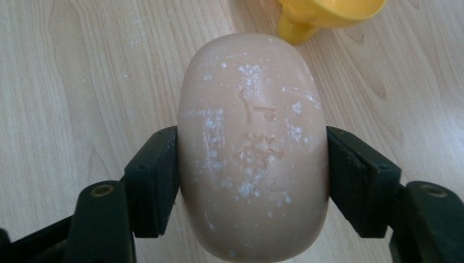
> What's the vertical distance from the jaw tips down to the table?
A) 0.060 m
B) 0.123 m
A
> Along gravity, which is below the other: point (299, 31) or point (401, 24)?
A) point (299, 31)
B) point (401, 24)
B
